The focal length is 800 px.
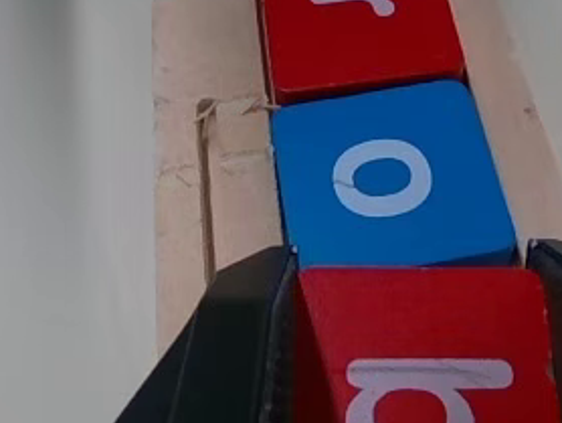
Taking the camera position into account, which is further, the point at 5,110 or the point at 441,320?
the point at 5,110

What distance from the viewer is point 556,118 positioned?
130 millimetres

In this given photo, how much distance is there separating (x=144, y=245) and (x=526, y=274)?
0.198 feet

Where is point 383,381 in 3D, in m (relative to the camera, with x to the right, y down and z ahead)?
(0.012, 0.019, 0.089)

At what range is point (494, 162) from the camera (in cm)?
11.5

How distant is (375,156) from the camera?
0.117 m

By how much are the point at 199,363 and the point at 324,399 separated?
2.1cm

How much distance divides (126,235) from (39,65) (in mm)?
42

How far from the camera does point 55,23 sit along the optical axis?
6.04 inches

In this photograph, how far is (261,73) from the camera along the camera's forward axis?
0.134m

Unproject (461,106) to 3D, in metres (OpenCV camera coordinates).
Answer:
(0.028, -0.016, 0.120)

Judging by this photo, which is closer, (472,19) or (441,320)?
(441,320)

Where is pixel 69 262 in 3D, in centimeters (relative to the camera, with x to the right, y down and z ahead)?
(-3.3, 0.8, 12.7)

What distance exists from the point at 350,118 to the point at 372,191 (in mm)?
13

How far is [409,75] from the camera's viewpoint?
4.88 inches

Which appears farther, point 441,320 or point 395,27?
point 395,27

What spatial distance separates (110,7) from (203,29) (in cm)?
2.3

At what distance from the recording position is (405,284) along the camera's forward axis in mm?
94

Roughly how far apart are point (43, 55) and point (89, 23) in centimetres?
1.1

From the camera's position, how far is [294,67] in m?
0.127

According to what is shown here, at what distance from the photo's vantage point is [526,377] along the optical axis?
0.088m
